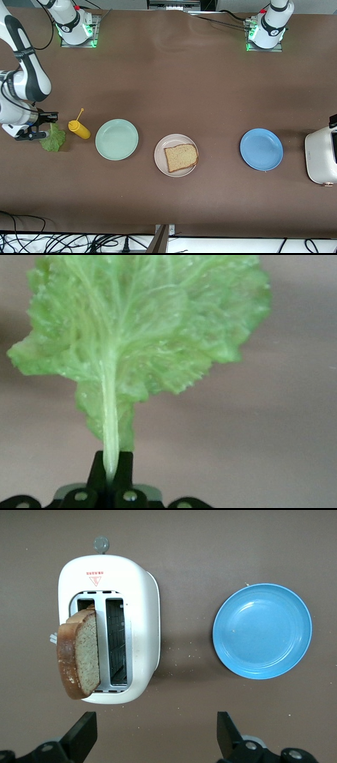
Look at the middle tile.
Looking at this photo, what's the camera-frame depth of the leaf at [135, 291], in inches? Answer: Close to 5.6 in.
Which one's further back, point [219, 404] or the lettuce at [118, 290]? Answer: Point [219, 404], by depth.
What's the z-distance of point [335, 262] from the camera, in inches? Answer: Close to 7.8 in.
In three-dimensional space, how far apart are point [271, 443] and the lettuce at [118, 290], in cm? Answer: Around 17.1 cm.
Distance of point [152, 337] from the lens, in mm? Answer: Roughly 150 mm.
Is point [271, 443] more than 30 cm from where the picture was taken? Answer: no
